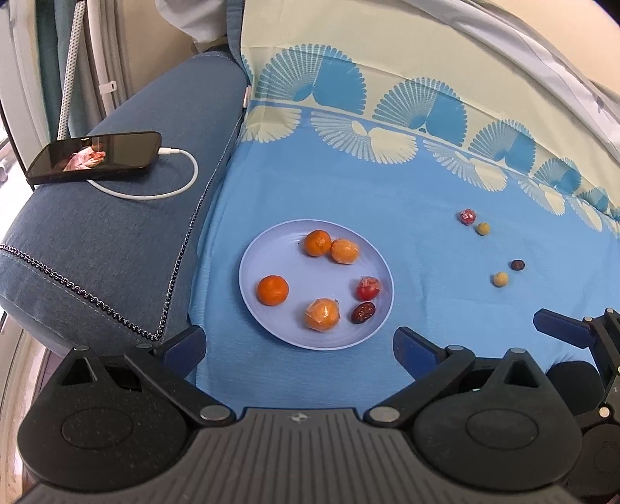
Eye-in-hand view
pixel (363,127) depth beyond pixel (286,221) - 24.4 cm
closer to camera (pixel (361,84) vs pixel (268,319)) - pixel (268,319)
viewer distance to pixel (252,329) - 32.5 cm
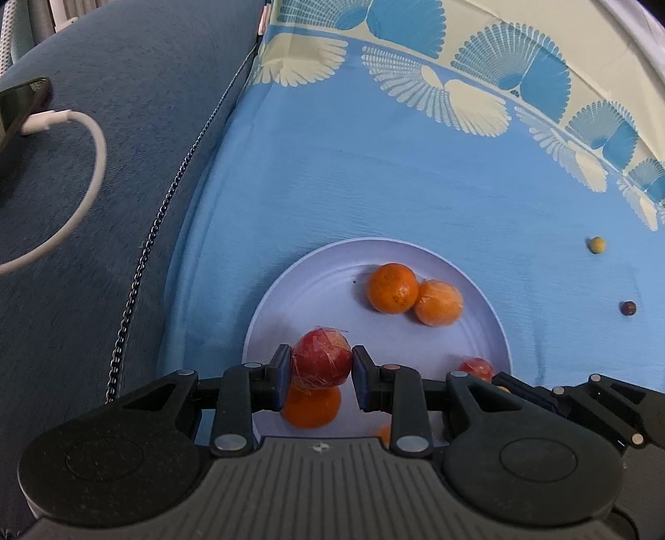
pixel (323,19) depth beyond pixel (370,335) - 12.6 cm
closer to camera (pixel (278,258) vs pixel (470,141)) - pixel (278,258)
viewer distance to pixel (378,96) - 37.2 cm
